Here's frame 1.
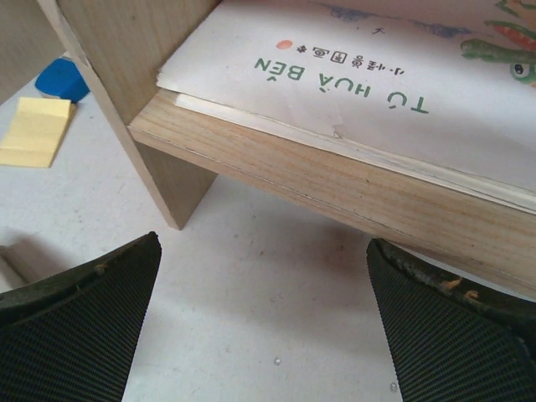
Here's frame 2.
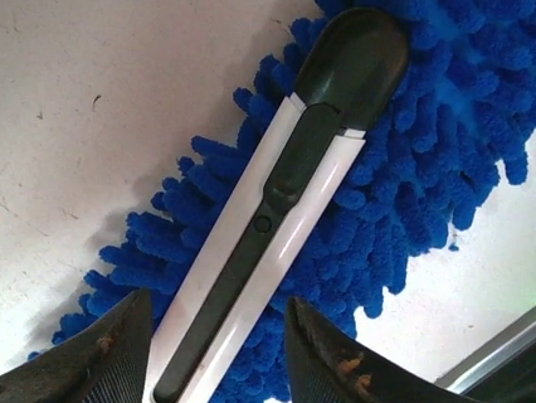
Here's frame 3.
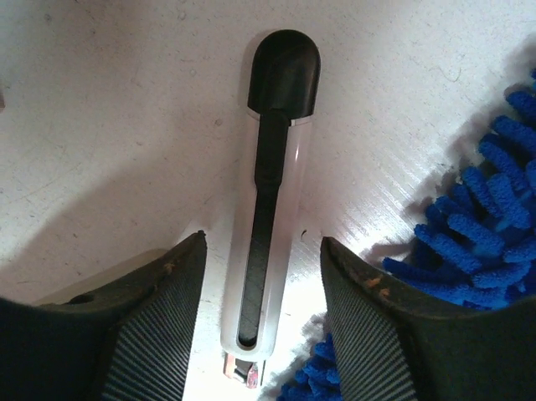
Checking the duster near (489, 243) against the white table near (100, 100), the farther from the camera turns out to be the white table.
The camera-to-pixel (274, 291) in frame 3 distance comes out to 6.0 in.
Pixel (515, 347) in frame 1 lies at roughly 2.5 in from the camera.
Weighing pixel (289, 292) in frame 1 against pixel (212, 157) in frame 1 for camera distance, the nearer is pixel (212, 157) in frame 1.
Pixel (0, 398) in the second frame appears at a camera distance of 2.5 in.
